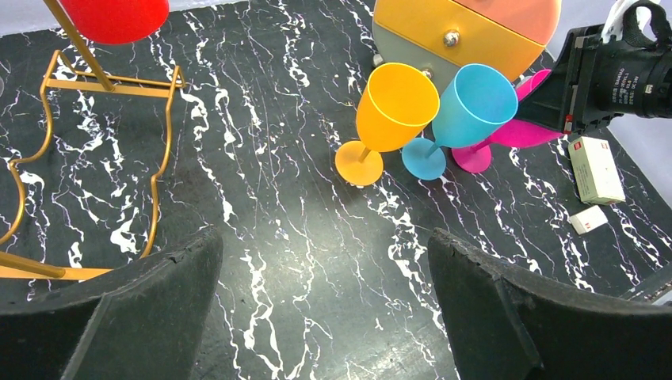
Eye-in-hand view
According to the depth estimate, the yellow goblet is 17 inches from the camera.
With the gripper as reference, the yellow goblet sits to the right.
